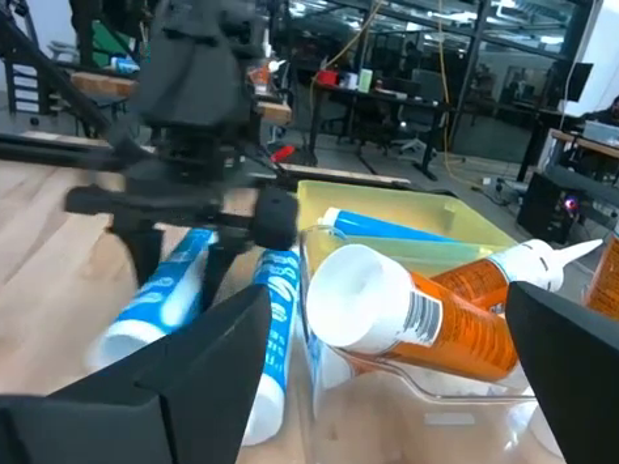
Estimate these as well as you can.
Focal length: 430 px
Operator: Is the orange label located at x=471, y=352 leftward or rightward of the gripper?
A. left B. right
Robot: B. right
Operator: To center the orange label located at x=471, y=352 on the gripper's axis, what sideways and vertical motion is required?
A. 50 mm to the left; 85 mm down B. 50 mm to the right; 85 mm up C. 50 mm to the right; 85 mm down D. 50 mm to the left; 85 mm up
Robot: C. 50 mm to the right; 85 mm down
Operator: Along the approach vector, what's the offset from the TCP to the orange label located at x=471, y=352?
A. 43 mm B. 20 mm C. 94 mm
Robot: C. 94 mm
